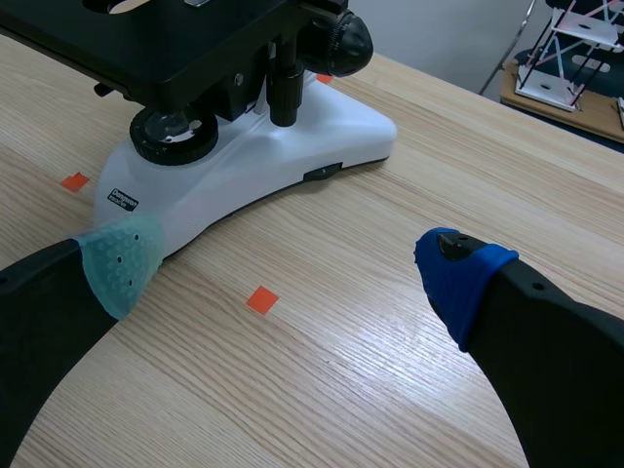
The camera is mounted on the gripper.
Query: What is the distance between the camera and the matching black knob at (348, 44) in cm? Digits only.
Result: 28.5
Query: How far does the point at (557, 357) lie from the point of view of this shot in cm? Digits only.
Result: 7.4
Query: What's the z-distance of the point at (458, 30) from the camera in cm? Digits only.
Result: 127.3
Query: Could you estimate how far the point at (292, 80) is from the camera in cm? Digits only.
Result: 27.1
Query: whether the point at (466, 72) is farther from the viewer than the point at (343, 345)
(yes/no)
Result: Yes.
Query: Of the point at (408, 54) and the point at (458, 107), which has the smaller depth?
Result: point at (458, 107)
